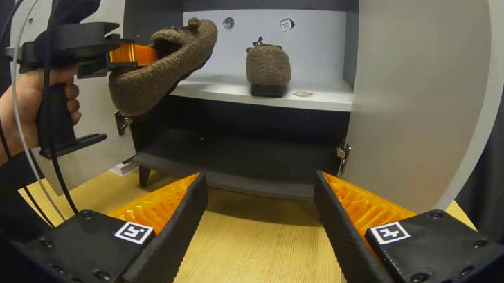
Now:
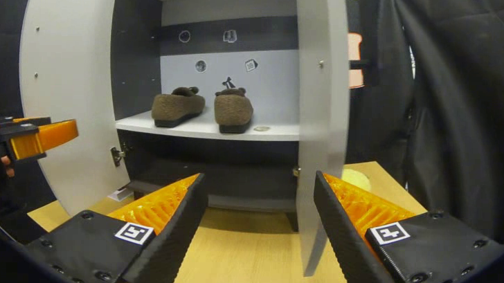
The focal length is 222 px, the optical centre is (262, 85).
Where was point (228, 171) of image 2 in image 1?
[253, 146]
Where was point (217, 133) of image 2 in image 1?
[247, 96]
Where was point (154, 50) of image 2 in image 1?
[176, 6]
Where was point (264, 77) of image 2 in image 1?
[302, 38]
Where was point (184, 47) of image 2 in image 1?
[211, 3]
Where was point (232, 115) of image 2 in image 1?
[271, 72]
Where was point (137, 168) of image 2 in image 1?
[145, 138]
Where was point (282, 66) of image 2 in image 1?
[323, 27]
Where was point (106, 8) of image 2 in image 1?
out of view
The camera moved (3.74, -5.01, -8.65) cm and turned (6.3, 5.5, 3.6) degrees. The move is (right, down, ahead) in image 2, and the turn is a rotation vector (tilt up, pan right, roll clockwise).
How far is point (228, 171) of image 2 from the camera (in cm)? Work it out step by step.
Same point in image 1: (253, 146)
Lens distortion: too large to triangulate
Depth by eye ≈ 58.2 cm
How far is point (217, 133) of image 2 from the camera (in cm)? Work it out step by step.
Same point in image 1: (247, 96)
Lens distortion: too large to triangulate
Depth by eye ≈ 42.9 cm
